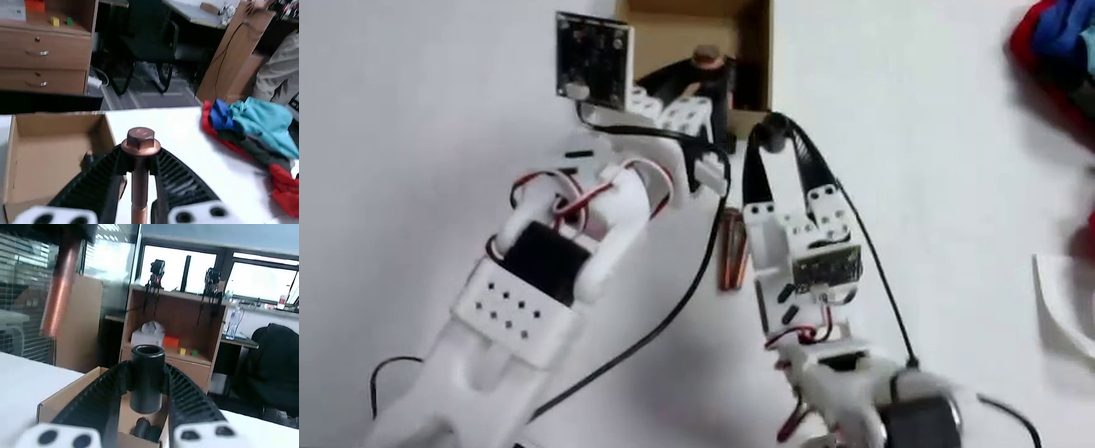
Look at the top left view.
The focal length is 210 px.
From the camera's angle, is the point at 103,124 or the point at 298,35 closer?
the point at 103,124

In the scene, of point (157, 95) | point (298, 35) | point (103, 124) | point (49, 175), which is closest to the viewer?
point (49, 175)

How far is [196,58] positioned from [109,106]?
83.01 inches

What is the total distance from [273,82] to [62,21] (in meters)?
2.016

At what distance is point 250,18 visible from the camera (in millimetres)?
2067

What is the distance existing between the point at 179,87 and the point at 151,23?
3.047ft

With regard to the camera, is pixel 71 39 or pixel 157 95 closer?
pixel 71 39

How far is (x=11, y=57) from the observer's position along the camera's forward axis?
50.75 inches

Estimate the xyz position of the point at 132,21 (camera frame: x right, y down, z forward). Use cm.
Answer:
(-21.2, -109.1, 255.4)

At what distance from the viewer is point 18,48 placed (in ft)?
4.179

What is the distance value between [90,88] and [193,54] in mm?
1950

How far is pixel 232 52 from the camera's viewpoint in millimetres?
2310

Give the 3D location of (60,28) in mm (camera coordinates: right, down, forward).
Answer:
(-569, -533, 1347)

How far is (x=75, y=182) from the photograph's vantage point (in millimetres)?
93

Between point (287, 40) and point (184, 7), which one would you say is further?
point (184, 7)

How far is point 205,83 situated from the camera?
272.5 centimetres

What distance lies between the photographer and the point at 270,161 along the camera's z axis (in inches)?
19.49

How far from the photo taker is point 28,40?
1271 mm

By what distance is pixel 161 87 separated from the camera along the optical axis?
283.5cm

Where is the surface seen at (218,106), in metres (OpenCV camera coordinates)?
(0.196, -0.015, 0.608)

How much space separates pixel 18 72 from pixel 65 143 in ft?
3.947

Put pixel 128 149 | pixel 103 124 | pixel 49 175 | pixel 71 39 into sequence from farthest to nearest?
pixel 71 39, pixel 103 124, pixel 49 175, pixel 128 149

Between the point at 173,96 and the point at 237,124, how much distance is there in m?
2.210
